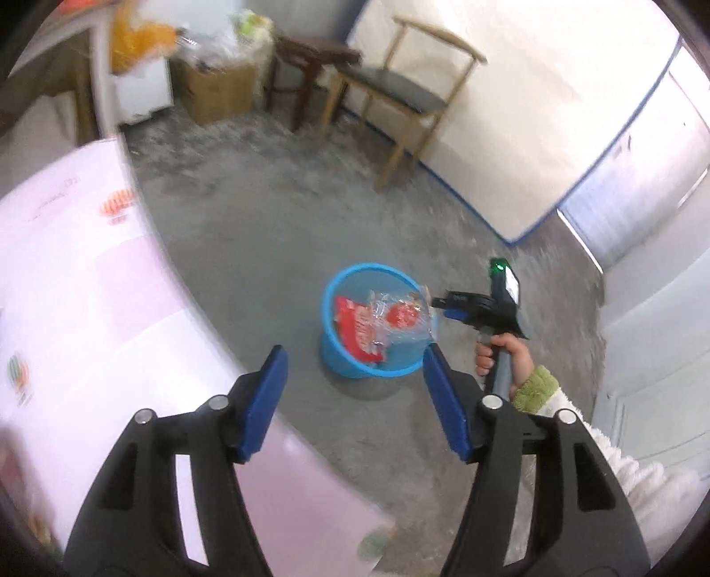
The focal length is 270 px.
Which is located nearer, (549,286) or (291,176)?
(291,176)

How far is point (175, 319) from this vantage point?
0.615 feet

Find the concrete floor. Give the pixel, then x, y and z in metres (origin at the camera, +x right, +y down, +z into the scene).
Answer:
(266, 249), at (-0.275, -0.111, 0.809)

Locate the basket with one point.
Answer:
(331, 355)

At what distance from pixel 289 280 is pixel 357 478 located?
57.6 centimetres

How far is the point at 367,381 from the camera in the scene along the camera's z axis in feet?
2.312

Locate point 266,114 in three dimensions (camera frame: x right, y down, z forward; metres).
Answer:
(-0.484, -0.917, 1.208)

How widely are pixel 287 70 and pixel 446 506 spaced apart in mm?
2005

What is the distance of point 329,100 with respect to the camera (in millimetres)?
943

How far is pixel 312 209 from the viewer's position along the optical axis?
95.3 centimetres

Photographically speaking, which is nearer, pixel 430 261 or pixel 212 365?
pixel 212 365

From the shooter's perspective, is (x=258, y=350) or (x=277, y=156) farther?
(x=277, y=156)

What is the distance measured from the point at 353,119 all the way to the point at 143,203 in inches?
48.91

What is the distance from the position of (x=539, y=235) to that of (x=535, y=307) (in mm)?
725

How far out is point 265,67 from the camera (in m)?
1.069

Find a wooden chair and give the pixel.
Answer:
(400, 89)

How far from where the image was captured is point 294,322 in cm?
72.3

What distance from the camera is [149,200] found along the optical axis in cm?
74.4

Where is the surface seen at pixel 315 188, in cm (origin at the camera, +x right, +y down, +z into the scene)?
(-16.0, -37.7, 101.5)

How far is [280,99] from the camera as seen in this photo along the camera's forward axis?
4.386 ft
